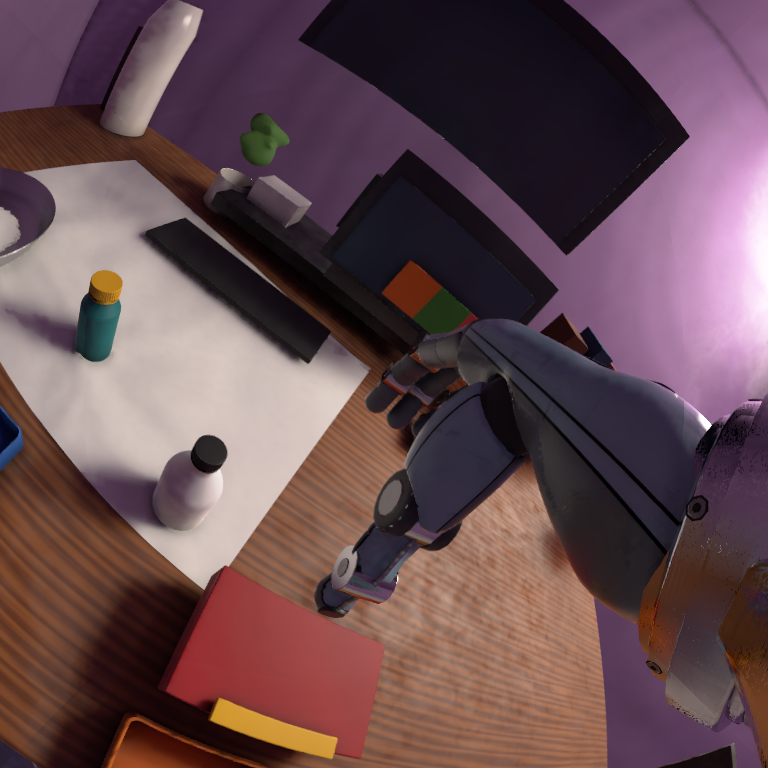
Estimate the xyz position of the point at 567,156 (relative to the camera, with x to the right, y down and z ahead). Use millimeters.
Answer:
(412, -511, 686)

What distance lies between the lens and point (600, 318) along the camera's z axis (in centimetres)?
144.1

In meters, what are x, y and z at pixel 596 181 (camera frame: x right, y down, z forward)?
(0.488, -0.465, 0.700)

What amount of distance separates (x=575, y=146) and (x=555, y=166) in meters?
0.072

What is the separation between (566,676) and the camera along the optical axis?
58.4 cm

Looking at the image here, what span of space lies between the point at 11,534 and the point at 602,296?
180.3cm

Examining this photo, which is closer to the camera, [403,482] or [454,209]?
[403,482]

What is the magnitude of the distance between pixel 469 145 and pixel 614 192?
360 mm

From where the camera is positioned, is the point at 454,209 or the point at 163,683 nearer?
the point at 163,683

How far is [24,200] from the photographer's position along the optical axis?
1.346 ft

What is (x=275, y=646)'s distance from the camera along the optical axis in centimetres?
28.9

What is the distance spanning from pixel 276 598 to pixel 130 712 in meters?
0.196

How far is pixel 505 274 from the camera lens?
717mm

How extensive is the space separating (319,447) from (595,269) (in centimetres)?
133.5

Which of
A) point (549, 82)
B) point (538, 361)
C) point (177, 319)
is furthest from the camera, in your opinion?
point (549, 82)

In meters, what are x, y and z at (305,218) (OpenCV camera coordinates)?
(-0.213, -0.450, 0.959)

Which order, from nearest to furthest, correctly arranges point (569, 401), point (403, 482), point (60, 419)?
1. point (569, 401)
2. point (403, 482)
3. point (60, 419)

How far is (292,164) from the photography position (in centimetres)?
132.8

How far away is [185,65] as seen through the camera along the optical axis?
1101 mm

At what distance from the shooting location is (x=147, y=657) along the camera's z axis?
25.5 centimetres

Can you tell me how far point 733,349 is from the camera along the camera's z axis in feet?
4.396

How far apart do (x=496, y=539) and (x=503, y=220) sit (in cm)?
113.4

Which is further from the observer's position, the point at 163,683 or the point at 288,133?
the point at 288,133
